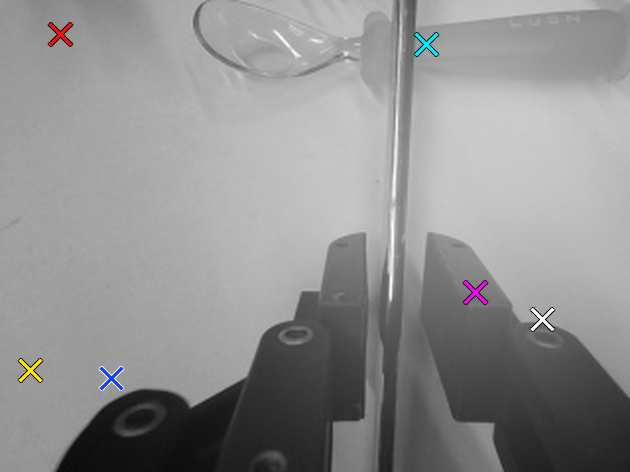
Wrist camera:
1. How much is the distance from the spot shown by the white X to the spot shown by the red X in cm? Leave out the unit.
18.3
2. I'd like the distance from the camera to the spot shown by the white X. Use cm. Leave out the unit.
10.4
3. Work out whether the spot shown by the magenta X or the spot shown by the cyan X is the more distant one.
spot shown by the cyan X
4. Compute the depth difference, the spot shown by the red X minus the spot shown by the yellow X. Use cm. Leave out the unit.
4.2
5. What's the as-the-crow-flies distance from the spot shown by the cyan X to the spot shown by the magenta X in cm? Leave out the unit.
8.6
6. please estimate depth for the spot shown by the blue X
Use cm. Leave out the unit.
11.4
